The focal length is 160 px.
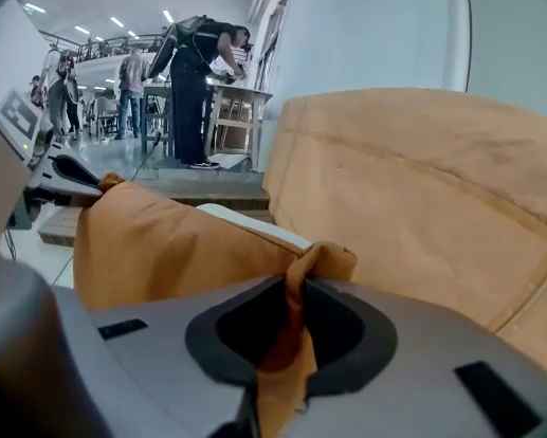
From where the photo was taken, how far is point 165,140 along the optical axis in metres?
1.500

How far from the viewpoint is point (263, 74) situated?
11.040ft

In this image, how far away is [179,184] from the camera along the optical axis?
1223mm

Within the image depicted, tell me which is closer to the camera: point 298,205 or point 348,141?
point 348,141

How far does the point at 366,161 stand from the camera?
1.576 ft

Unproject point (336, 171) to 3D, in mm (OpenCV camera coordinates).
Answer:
(271, -200, 629)

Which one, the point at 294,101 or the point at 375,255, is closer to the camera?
the point at 375,255

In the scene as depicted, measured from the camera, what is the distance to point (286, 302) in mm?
107

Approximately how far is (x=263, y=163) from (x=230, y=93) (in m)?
0.746

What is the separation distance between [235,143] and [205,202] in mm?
1636

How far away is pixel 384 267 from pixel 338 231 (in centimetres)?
24.4

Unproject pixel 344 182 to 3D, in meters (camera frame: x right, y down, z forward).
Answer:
(0.285, -0.145, 0.592)

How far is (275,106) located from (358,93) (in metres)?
1.351

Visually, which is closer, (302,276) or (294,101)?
(302,276)

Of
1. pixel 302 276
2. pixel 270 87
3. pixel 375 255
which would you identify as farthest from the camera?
pixel 270 87

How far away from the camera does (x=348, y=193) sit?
1.894 ft

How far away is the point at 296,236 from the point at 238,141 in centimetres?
245.3

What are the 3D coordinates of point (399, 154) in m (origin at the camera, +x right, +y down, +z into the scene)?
(0.371, -0.183, 0.363)

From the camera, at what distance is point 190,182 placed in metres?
1.289

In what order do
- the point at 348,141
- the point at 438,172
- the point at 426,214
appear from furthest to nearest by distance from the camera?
the point at 348,141
the point at 426,214
the point at 438,172

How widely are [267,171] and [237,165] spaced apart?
1.359 ft

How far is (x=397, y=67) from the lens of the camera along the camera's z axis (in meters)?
0.315

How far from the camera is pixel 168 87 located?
1.172 meters
